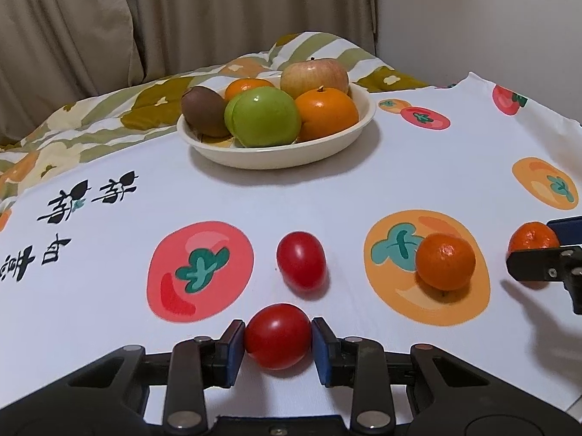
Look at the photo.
For this image, determine the depth of the small red tomato @ (279, 331). Reply in plain English.
Answer:
It's about 13.8 centimetres away.
What width must the gripper clear to close on the small red tomato @ (279, 331)? Reply in plain English.
Answer:
Roughly 3.1 centimetres.
Depth of the brown kiwi from the viewer? Reply in plain English.
Answer:
Estimated at 28.6 centimetres.
